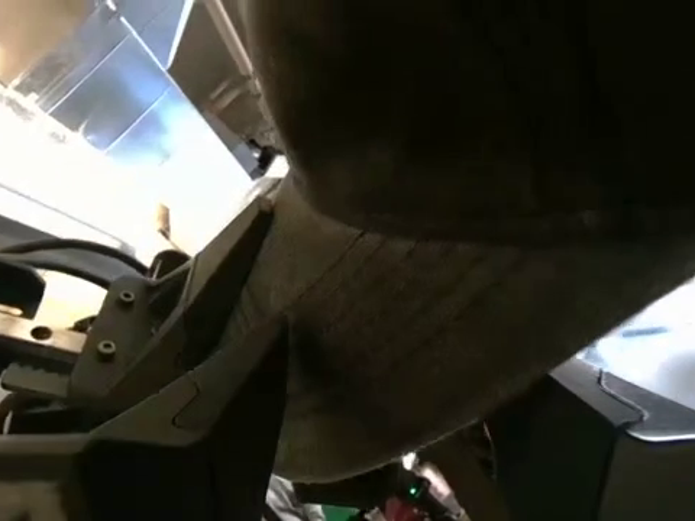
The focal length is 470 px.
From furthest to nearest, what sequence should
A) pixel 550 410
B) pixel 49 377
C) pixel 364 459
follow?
pixel 49 377
pixel 364 459
pixel 550 410

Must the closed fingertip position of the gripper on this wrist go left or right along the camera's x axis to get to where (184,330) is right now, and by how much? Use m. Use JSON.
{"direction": "left", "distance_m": 0.058}

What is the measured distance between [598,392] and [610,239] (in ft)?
0.086

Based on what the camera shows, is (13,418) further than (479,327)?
Yes

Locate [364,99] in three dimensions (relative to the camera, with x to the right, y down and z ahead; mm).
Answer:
(3, -31, 89)

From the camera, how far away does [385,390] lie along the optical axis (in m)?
0.101

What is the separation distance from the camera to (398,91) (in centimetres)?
8.6

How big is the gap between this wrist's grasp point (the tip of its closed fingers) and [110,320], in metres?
0.105

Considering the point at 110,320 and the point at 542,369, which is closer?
the point at 542,369

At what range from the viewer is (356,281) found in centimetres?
10.2

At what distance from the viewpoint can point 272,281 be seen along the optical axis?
125 mm

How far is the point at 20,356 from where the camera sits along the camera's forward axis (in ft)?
0.472

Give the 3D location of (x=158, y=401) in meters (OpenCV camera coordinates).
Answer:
(-0.026, 0.019, 0.064)

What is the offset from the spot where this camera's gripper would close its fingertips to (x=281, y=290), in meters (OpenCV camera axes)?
(-0.026, -0.011, 0.011)

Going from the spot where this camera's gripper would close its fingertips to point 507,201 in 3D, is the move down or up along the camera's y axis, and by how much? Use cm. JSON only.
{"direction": "up", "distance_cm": 2.9}

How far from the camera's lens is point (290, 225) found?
122 mm

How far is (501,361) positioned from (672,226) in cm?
3.6

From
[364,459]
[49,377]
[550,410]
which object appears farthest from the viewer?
[49,377]

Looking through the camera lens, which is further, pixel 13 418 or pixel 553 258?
pixel 13 418

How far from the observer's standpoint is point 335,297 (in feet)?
0.347

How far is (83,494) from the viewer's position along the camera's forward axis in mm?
34

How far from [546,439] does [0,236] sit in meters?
1.782

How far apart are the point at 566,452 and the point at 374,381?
0.137ft

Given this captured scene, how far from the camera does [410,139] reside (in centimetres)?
8.9

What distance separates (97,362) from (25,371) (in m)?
0.020

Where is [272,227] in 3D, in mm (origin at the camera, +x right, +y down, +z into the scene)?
(-21, -9, 130)

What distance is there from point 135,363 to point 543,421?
0.383 feet
